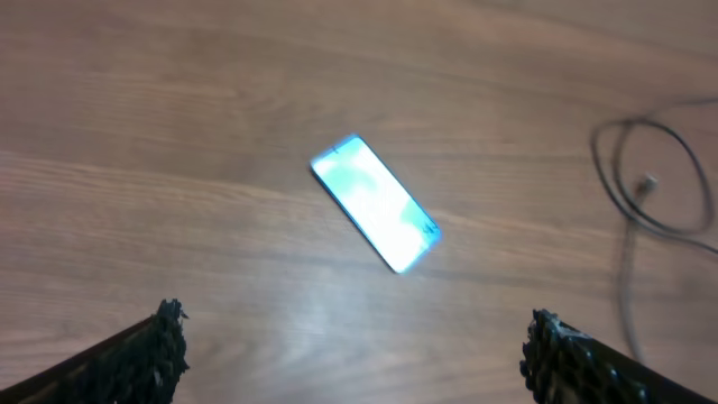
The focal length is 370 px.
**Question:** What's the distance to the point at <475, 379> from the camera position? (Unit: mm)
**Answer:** ~382mm

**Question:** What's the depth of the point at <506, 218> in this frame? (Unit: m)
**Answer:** ~0.457m

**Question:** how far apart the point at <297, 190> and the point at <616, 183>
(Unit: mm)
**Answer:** ~448mm

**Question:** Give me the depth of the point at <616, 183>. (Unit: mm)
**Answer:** ~515mm

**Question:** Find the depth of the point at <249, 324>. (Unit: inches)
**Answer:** ~14.0in

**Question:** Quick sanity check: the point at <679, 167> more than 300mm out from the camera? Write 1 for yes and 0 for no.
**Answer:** 1

